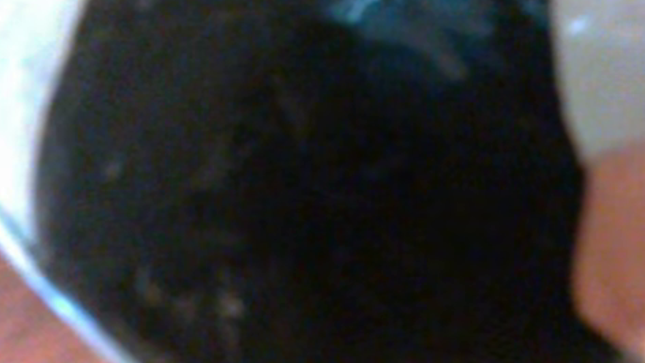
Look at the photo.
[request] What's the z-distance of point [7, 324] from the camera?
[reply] That's 258 millimeters.
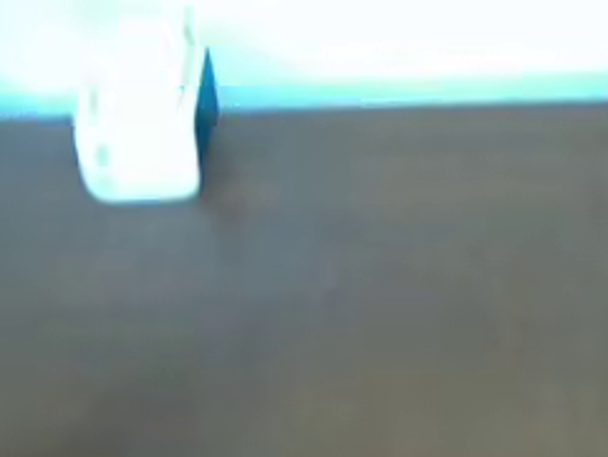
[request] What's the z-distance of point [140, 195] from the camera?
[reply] That's 622 millimeters.
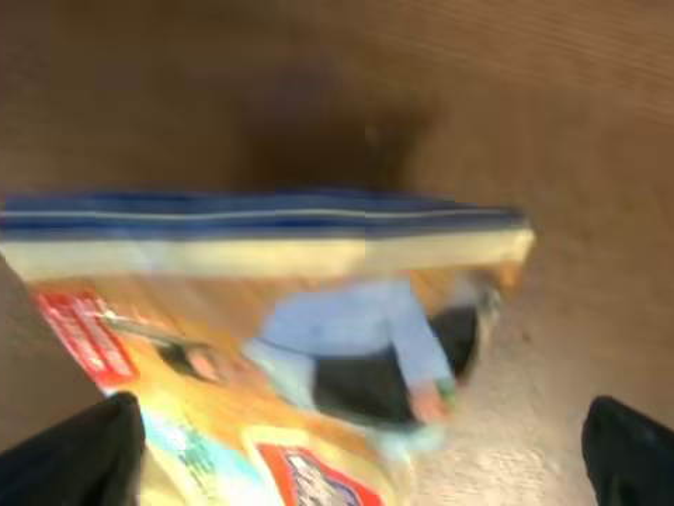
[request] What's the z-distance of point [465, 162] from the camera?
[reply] That's 163 millimeters.
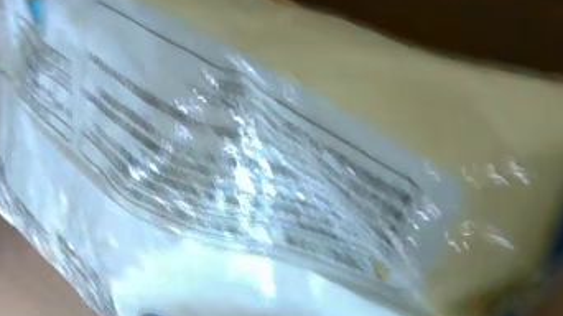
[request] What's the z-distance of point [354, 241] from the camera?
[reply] That's 81 millimeters.
